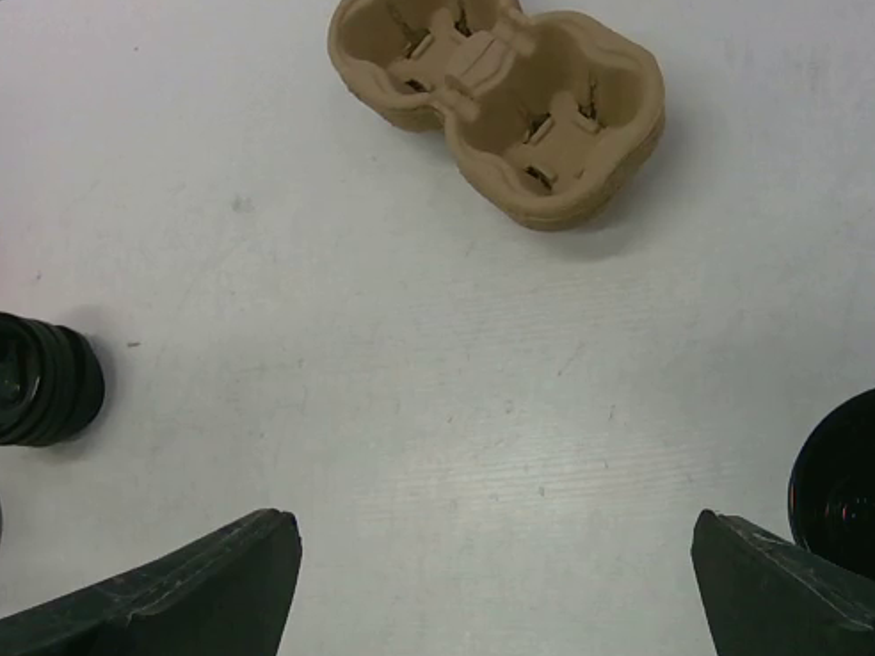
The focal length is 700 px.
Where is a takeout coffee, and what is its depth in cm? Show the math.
Location: (13, 381)
Endpoints: (18, 317), (18, 445)
Span in pixels = 445 - 317 = 128 px
Physical span ≈ 8.6 cm
Depth = focal length * physical span / span in pixels = 700 * 8.6 / 128 = 47.0 cm
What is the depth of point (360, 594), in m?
0.41
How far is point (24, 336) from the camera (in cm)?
46.4
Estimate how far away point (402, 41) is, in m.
0.44
